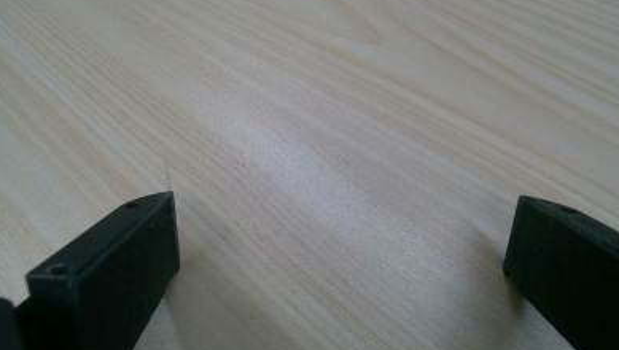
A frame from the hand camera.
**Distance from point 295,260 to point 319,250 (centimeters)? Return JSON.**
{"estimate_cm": 0.7}

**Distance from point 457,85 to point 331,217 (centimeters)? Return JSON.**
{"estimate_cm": 7.1}

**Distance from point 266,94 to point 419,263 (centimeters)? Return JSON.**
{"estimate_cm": 7.8}

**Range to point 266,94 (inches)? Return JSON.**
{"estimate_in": 5.0}

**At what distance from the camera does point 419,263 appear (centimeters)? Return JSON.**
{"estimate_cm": 10.0}

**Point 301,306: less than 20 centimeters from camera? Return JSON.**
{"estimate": true}

